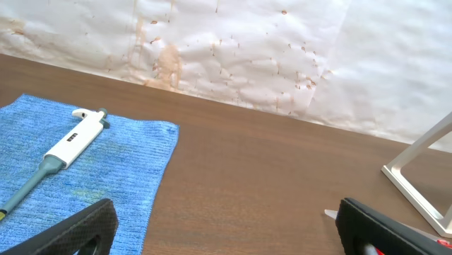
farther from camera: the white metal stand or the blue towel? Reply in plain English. The white metal stand is deeper.
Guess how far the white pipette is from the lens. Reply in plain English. Somewhere near 0.298 meters.
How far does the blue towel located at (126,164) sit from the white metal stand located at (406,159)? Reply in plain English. Roughly 0.535 meters.
